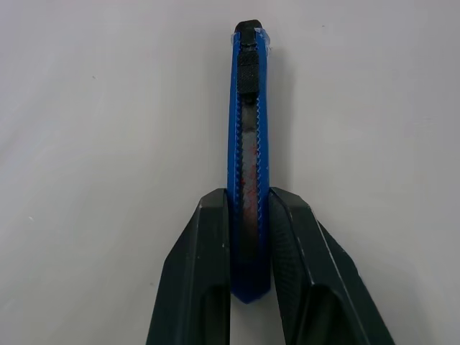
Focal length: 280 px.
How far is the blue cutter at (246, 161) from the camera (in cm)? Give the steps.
Actual size ≈ 1.3 cm
Edges: (228, 161), (268, 161)
Size in the image = 268 - 228 = 40 px
Depth = focal length · actual size / size in the image = 280 · 1.3 / 40 = 9.1 cm
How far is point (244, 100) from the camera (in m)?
0.101
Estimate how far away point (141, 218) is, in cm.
10.6
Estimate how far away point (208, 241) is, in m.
0.066
